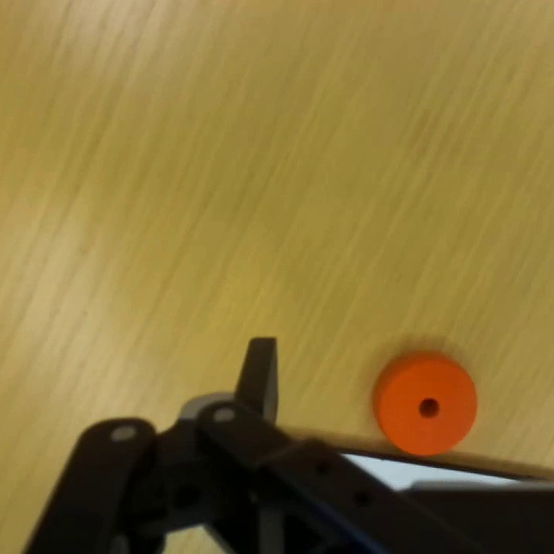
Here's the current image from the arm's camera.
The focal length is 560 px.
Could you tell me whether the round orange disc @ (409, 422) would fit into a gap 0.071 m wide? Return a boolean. true
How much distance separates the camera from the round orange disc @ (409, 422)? 20.0 cm
